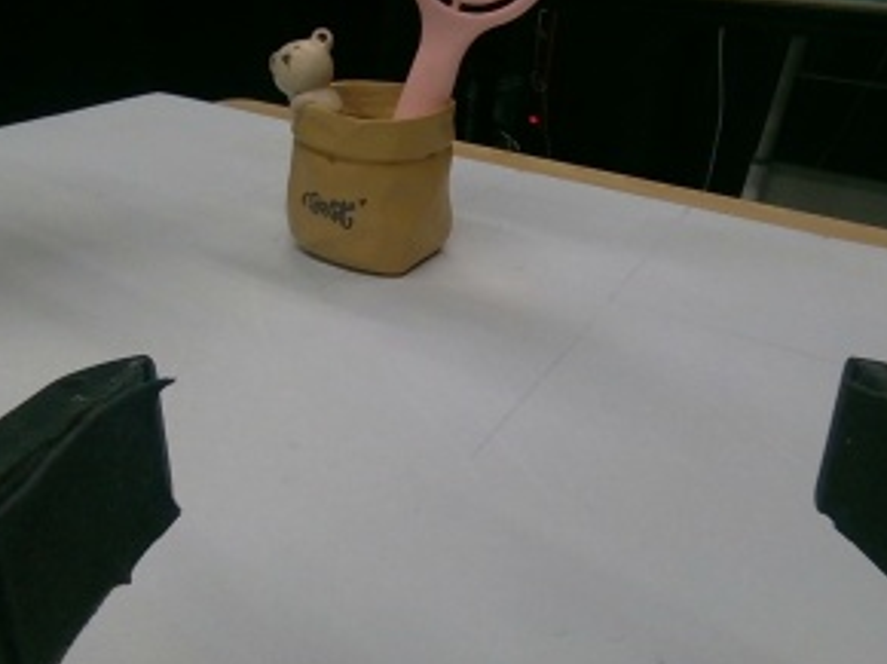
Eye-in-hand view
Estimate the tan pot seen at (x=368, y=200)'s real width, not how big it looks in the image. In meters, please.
0.08 meters.
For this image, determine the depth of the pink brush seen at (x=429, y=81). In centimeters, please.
31 centimeters.
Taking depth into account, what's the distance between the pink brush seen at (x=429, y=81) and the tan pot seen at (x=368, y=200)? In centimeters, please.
6 centimeters.
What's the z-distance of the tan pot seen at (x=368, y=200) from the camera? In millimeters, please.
308 millimeters.
